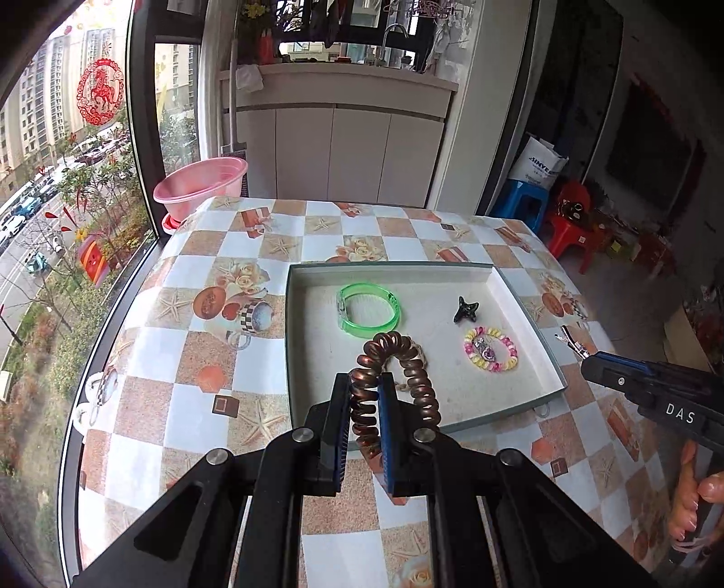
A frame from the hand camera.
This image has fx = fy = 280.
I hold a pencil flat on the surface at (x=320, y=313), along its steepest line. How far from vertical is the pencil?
89°
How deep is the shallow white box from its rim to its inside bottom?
27 millimetres
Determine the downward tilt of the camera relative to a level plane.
45°
